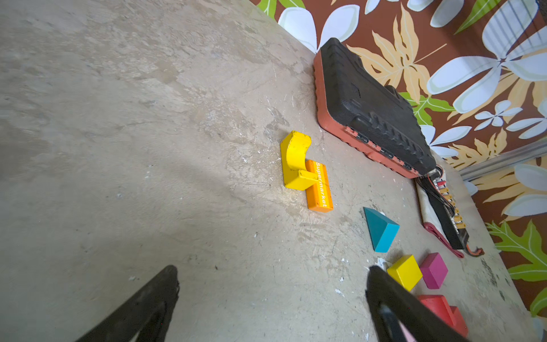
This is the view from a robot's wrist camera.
For alignment with the orange block at pixel (318,193), would you move the gripper left or right?
Answer: Right.
How far does the TCP still need to travel forward to reach the level of the yellow arch block at pixel (299,178)? No need to be exact.
Answer: Approximately 0.12m.
Along the approach vector, what's the offset from the TCP to the pink block at pixel (434,268)? No need to be exact.
Answer: Approximately 0.13m.
In the direction the gripper is pointing, how far off is the orange block at pixel (318,193)? No need to be exact.
Answer: Approximately 0.13m.
How much left-right adjustment before the fingers are lined up with the yellow arch block at pixel (299,178)? No need to be exact.
Answer: Right 0.03m.
Figure out whether the pink block at pixel (434,268) lies left or right of the hand.
Answer: Right.
